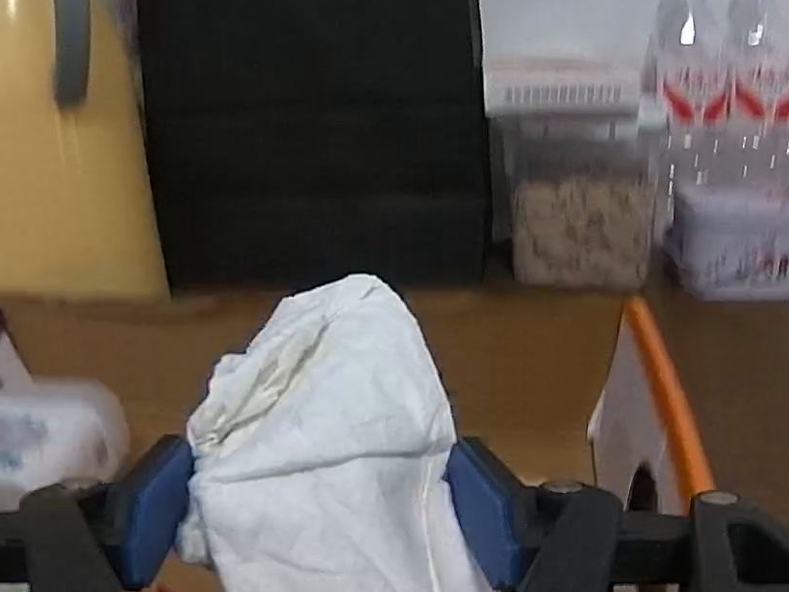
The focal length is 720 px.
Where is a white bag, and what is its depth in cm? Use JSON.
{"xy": [321, 433], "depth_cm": 12.5}
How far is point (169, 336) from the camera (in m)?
0.341
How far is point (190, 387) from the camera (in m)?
0.351
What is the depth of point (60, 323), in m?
0.357
